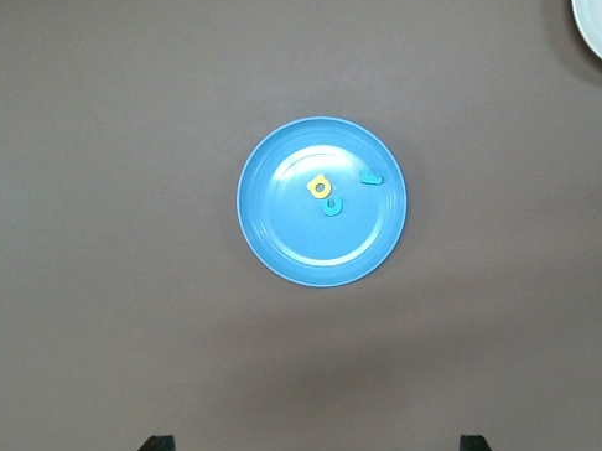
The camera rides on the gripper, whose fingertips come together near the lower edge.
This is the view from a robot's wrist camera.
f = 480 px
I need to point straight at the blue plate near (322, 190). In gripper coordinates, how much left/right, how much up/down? Left 0.9in; up 4.5in.
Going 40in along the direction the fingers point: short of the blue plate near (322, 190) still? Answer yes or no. No.
